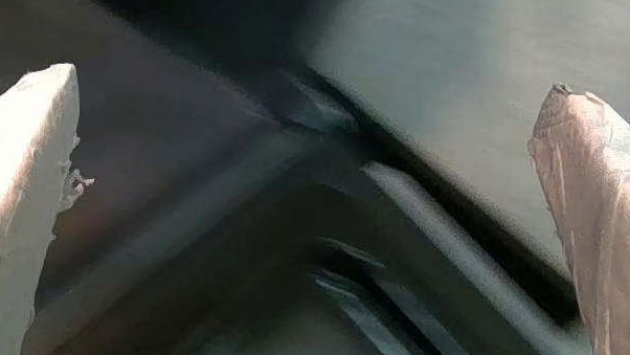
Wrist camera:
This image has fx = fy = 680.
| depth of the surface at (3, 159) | 9 centimetres |
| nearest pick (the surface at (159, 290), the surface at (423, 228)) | the surface at (159, 290) |
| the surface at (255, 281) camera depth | 26 centimetres |
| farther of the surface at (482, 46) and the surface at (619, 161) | the surface at (482, 46) |
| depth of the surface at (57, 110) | 10 centimetres |
